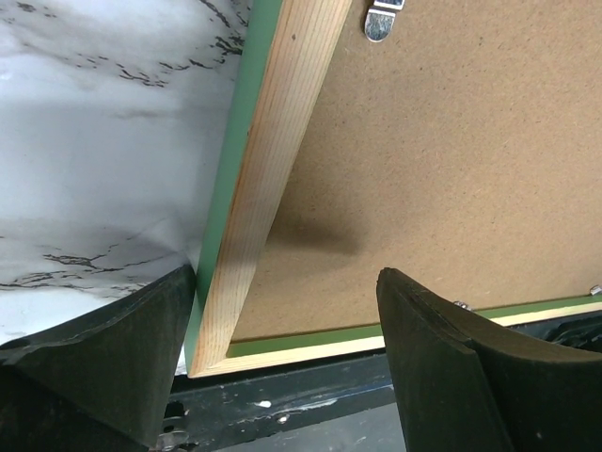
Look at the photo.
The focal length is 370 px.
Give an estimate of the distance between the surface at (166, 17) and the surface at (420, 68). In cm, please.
7.4cm
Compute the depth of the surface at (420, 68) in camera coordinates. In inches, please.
4.5in
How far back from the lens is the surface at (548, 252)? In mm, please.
238mm
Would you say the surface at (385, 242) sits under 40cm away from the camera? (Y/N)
Y
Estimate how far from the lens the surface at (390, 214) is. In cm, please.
15.7cm
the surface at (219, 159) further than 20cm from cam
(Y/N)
N
